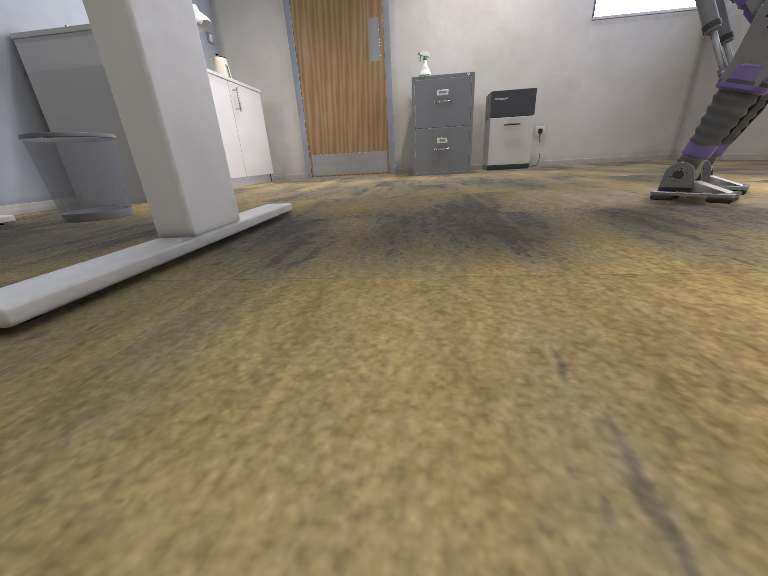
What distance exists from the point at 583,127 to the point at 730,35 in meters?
2.406

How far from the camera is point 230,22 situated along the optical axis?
294.6 centimetres

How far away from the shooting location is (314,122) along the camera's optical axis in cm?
317.9

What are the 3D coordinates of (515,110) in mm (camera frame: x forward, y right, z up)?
(2692, 1106, 1493)

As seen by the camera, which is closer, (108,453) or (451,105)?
(108,453)

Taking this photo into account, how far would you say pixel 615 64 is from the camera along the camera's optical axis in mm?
2761

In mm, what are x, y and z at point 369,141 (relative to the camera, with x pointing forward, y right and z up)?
(3191, -145, 1461)

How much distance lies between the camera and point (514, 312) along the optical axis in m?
0.333

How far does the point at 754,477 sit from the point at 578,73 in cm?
364.6

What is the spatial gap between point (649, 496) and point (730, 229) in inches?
27.67

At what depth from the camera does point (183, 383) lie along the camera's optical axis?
253 mm

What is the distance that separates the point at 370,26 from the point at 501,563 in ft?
11.932

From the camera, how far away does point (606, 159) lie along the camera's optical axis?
119.29 inches

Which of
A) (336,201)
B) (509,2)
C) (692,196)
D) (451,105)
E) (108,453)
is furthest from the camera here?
(509,2)

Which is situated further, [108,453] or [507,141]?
[507,141]

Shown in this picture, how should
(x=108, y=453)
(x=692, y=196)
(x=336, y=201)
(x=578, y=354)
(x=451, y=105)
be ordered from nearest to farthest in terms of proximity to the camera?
(x=108, y=453) → (x=578, y=354) → (x=692, y=196) → (x=336, y=201) → (x=451, y=105)

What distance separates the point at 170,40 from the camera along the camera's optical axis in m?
0.572

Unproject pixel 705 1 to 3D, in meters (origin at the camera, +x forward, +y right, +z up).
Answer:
(0.778, 0.782, 0.696)

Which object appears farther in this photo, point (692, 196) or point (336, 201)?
point (336, 201)

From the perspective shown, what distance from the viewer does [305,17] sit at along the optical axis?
9.385 feet

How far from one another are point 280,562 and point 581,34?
383.2cm

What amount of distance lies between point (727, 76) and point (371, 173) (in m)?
2.798

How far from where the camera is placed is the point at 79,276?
42.6 centimetres
